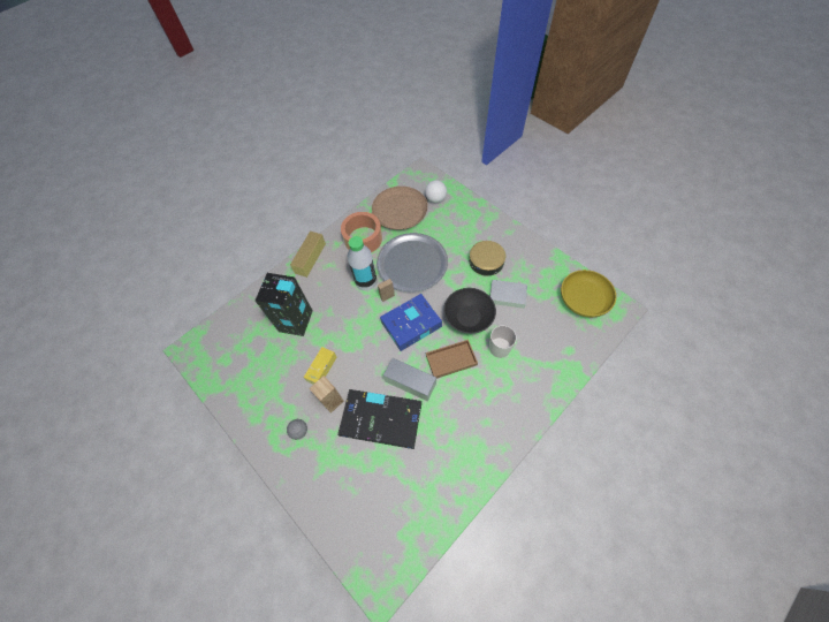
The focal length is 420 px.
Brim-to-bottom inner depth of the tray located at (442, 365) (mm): 14
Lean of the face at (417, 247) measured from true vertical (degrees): 89
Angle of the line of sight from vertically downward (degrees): 28
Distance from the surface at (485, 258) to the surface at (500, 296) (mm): 100
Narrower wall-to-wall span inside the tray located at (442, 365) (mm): 52
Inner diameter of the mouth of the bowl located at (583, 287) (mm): 113
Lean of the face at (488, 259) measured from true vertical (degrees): 90
